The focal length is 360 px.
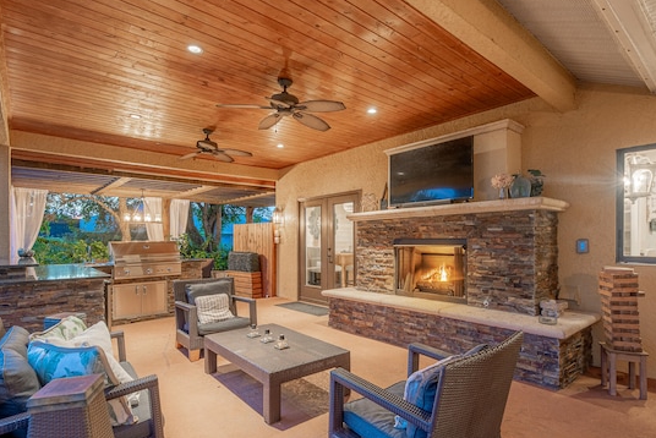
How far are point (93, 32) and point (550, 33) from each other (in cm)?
358

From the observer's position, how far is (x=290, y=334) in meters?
3.57

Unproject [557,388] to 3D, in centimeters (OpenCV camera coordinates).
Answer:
(208, 153, 313)

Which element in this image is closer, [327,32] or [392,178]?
[327,32]

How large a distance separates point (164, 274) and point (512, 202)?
19.0ft

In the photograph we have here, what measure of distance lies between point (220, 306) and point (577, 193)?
431 cm

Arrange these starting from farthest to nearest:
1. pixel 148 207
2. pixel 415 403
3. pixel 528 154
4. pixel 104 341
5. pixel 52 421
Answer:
pixel 148 207, pixel 528 154, pixel 104 341, pixel 415 403, pixel 52 421

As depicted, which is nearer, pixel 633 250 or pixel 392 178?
pixel 633 250

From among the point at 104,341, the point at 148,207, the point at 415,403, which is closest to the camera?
the point at 415,403

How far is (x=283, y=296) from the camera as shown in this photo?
8132mm

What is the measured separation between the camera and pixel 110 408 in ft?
6.47

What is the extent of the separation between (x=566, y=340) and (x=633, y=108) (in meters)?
2.38

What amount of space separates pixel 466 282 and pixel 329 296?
6.89ft

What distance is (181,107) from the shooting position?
14.8 feet

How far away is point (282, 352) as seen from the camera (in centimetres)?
307

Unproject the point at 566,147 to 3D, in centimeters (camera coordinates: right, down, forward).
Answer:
(265, -79, 395)

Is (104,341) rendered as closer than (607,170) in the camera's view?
Yes

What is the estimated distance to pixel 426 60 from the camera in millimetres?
3332

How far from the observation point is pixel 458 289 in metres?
4.48

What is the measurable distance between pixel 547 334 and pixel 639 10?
251 cm

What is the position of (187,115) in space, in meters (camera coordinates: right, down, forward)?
(-1.77, -1.31, 4.80)

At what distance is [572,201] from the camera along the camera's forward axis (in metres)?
3.90

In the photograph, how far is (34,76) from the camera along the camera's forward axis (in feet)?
12.1
